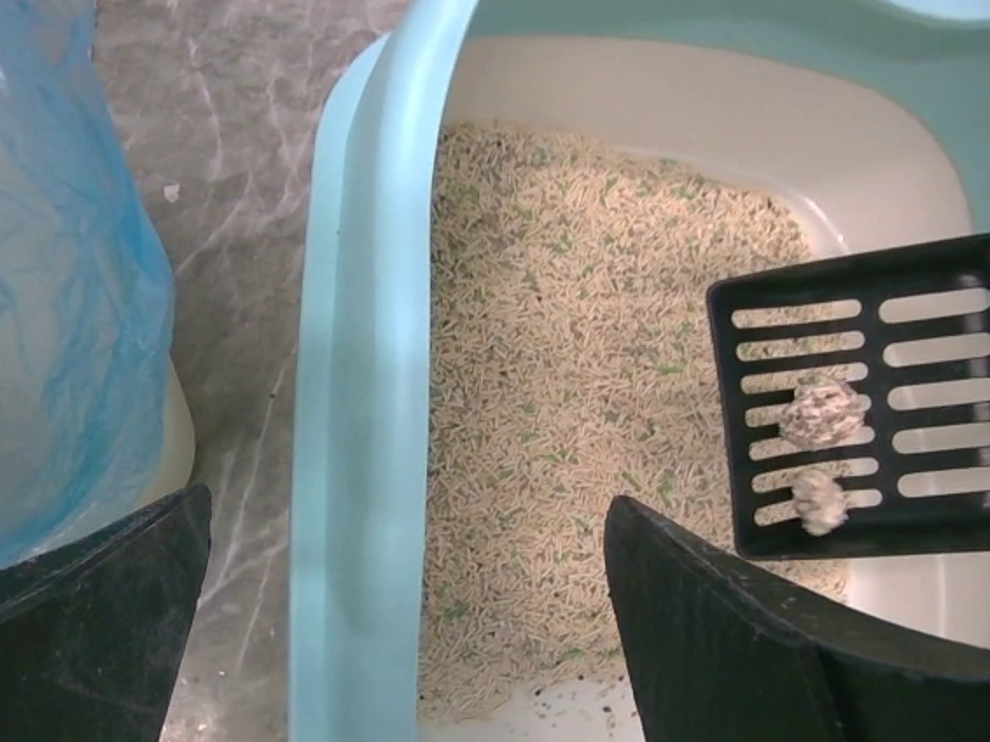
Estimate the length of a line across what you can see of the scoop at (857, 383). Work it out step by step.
Physical size: about 9.8 cm
Opposite edges: (851, 258), (866, 555)
Size in pixels = sqrt((866 - 851)^2 + (555 - 258)^2) = 297 px
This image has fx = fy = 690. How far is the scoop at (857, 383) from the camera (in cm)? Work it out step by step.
Depth = focal length * physical size / size in pixels = 690 * 9.8 / 297 = 22.8 cm
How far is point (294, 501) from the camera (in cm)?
25.5
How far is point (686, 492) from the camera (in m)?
0.364
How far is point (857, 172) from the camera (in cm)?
36.4
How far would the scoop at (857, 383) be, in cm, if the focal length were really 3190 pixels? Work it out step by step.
Depth = focal length * physical size / size in pixels = 3190 * 9.8 / 297 = 105.3 cm
